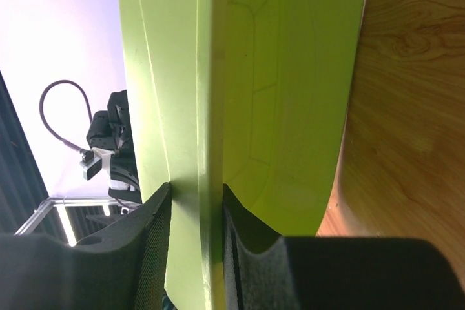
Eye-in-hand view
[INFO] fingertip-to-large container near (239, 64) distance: 15cm
